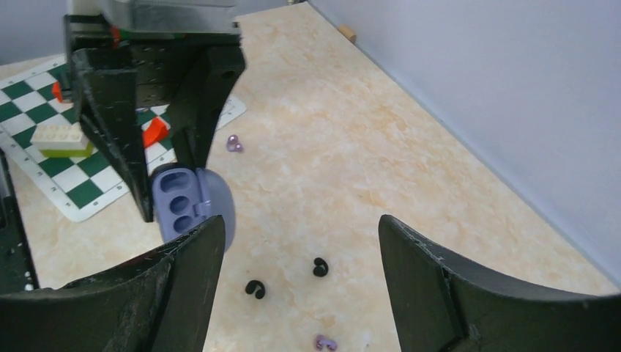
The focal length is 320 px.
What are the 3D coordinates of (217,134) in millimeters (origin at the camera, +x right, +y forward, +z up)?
(-163, 555, 76)

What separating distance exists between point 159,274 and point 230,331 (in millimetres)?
352

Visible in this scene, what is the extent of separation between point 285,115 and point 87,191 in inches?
13.55

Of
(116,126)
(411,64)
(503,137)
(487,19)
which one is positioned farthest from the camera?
(411,64)

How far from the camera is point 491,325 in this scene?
6.0 cm

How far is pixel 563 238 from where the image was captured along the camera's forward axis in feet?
1.799

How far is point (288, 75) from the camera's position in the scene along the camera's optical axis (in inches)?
26.43

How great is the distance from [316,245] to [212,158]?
22.3cm

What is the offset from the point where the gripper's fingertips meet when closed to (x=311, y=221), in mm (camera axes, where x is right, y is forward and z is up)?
(5, 339, -46)

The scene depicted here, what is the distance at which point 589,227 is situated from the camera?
531 millimetres

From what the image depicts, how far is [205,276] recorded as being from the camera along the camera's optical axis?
4.60 inches

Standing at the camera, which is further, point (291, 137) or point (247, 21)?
point (247, 21)

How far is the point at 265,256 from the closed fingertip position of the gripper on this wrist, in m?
0.317

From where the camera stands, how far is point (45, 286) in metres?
0.384

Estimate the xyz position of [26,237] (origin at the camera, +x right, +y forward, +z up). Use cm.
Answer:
(-37.6, 41.5, -7.8)

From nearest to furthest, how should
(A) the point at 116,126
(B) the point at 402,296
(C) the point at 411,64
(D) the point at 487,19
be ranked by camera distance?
(B) the point at 402,296 → (A) the point at 116,126 → (D) the point at 487,19 → (C) the point at 411,64

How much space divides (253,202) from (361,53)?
47.8 centimetres

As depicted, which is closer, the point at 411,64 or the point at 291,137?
the point at 291,137

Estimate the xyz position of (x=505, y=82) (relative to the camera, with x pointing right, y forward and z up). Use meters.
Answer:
(0.342, 0.550, 0.168)

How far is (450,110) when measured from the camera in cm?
66.2

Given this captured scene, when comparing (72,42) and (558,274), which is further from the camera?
(558,274)

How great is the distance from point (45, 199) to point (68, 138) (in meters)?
0.091

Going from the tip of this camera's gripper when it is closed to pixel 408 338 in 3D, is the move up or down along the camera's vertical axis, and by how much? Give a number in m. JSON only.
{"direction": "down", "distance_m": 0.034}

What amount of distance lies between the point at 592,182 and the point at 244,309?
0.569m

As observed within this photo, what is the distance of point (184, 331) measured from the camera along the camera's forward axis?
9.8 centimetres

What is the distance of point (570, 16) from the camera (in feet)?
1.458

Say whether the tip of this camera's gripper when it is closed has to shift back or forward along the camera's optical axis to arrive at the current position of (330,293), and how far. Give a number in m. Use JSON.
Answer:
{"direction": "forward", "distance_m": 0.283}
